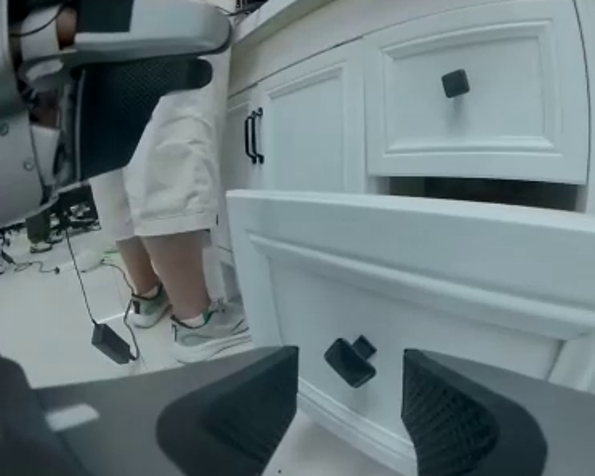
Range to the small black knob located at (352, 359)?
~143 millimeters
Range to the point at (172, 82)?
~167 millimeters
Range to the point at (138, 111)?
~157 millimeters
